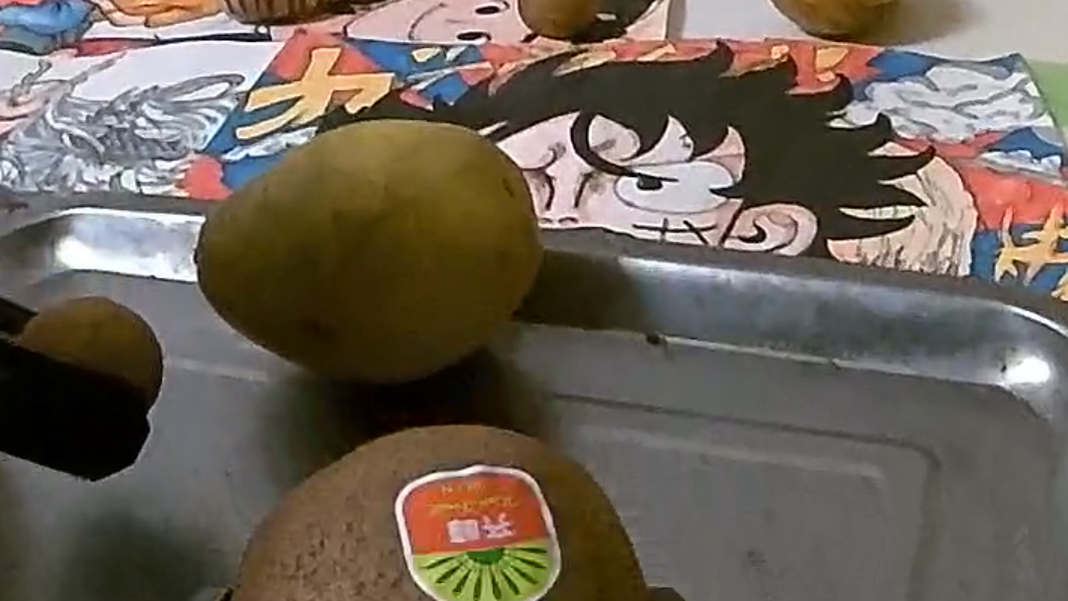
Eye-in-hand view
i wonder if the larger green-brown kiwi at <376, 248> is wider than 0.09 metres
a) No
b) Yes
a) No
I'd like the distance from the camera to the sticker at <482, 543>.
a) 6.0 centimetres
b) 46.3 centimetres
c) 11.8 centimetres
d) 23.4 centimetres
c) 11.8 centimetres
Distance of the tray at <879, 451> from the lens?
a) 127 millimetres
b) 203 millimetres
b) 203 millimetres
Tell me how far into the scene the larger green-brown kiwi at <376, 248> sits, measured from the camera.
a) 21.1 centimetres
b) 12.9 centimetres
a) 21.1 centimetres
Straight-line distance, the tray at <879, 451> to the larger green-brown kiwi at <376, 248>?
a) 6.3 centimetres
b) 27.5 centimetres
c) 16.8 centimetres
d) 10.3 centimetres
d) 10.3 centimetres
